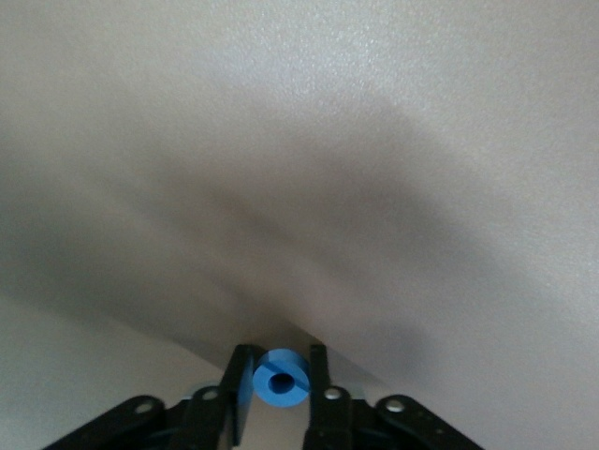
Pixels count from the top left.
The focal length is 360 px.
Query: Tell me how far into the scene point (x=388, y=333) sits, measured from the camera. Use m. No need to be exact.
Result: 0.15
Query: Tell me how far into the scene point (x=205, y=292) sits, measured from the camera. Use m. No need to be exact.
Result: 0.15
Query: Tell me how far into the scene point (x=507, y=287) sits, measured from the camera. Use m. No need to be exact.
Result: 0.14
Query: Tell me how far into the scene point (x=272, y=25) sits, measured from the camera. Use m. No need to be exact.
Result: 0.12
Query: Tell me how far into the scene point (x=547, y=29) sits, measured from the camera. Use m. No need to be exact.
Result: 0.12
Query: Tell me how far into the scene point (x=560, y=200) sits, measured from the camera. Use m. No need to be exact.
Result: 0.13
